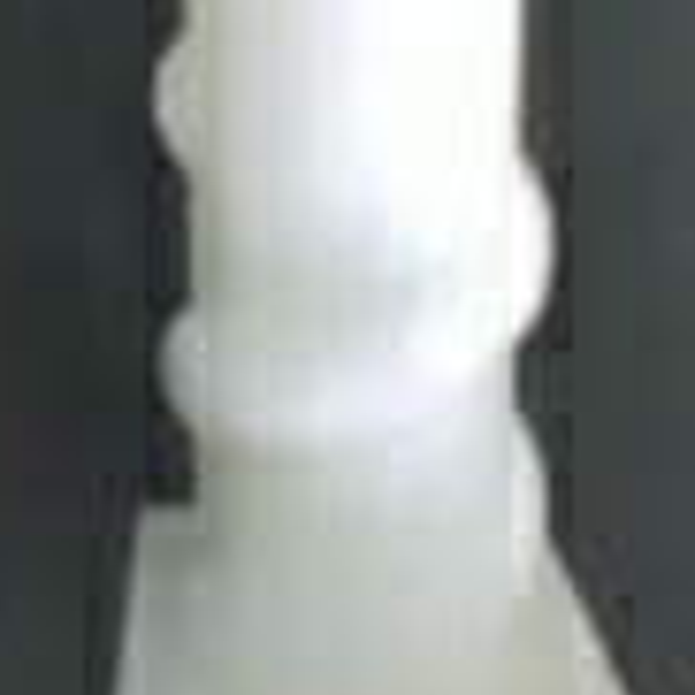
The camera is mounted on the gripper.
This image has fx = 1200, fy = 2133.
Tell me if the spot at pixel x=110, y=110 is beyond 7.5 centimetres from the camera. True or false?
True

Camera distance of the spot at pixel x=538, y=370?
14 centimetres or so.

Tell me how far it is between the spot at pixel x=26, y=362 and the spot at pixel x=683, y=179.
Approximately 8 centimetres.

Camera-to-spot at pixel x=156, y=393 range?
The camera is 14 centimetres from the spot at pixel x=156, y=393.

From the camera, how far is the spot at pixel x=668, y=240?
Maybe 14 centimetres.

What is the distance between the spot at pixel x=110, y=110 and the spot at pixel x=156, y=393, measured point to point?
It's about 2 centimetres.

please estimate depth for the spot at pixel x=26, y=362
I'd estimate 14 centimetres.

